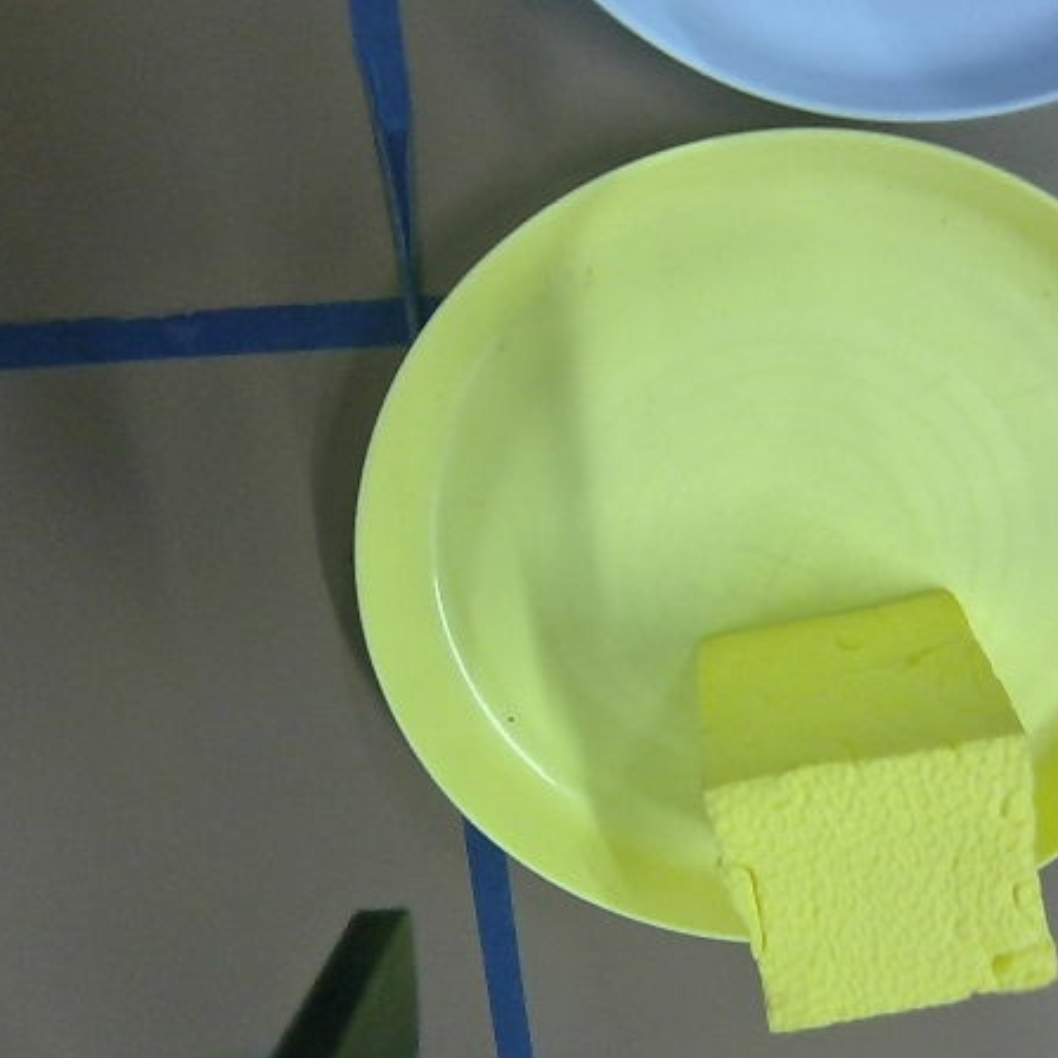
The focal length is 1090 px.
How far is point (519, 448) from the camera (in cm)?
24.1
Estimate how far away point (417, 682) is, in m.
0.253
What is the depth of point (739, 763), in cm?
20.7
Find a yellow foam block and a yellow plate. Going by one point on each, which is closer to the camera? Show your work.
Yellow foam block: at (876, 808), depth ≈ 20.1 cm
Yellow plate: at (796, 507), depth ≈ 25.0 cm
Comparison: 20.1 < 25.0
Closer to the camera: yellow foam block
